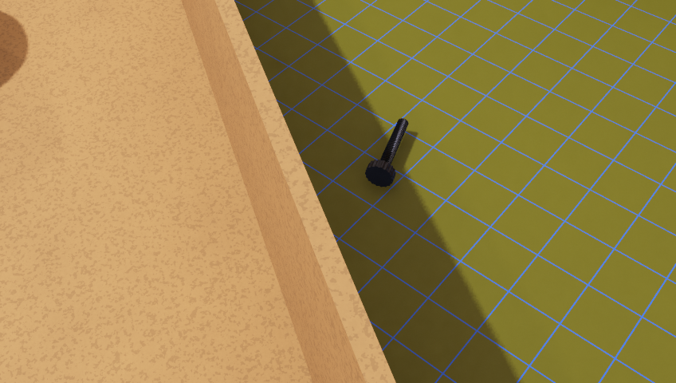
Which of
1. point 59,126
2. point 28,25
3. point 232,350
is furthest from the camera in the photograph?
point 28,25

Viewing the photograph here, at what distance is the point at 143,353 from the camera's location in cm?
19.9

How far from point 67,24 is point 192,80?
65 millimetres

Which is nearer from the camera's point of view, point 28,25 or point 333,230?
point 333,230

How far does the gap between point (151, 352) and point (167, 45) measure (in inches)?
5.22

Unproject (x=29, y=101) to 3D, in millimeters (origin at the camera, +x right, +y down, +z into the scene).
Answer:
(-112, -33, 264)

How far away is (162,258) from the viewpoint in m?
0.219

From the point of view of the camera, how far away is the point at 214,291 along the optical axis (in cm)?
21.2

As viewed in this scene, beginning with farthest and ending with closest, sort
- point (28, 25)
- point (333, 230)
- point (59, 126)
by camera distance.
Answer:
point (28, 25), point (59, 126), point (333, 230)

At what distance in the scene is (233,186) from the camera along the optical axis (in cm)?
23.7

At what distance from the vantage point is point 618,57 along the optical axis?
0.282m

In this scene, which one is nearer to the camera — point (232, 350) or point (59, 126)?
point (232, 350)

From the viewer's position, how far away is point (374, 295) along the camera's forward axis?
0.701 ft

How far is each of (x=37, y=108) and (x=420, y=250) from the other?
147mm

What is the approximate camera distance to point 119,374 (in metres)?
0.195

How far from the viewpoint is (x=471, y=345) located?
0.203 metres

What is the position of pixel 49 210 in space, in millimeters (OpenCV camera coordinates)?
(-92, 6, 232)

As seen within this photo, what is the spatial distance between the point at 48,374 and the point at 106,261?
0.038 metres

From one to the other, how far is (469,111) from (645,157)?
2.43 inches

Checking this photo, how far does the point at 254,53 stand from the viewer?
0.553 feet

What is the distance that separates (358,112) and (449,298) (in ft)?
0.270

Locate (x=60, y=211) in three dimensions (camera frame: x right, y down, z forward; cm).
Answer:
(-8.8, 0.6, 23.1)
